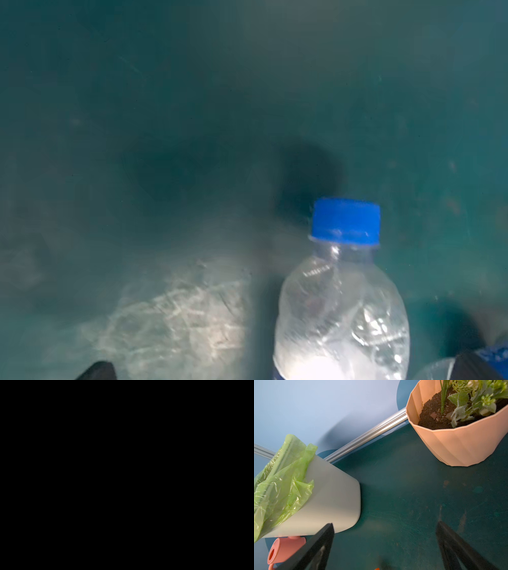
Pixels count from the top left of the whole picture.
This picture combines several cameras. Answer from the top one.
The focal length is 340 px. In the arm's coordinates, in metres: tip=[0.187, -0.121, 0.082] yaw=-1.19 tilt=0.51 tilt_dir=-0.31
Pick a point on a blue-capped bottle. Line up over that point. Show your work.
Blue-capped bottle: pixel (341, 318)
Spot straight below the gripper: (221, 278)
Gap right in the image ~ 0.036 m
Gap up in the image ~ -0.002 m
Image right, in the arm's axes = (cos(yaw), sin(yaw)) = (cos(-1.19), sin(-1.19)) = (0.372, -0.928)
Image up, in the arm's axes = (-sin(yaw), cos(yaw)) = (0.928, 0.372)
Move = gap right * image right + gap up * image up = 0.036 * (0.372, -0.928) + (-0.002) * (0.928, 0.372) = (0.012, -0.034) m
Goal = tip + move = (0.187, -0.121) + (0.012, -0.034) = (0.199, -0.155) m
Distance to move = sqrt(0.012**2 + (-0.034)**2) = 0.036 m
Lined up to begin with (within 0.02 m)? 0.036 >= 0.02, so no
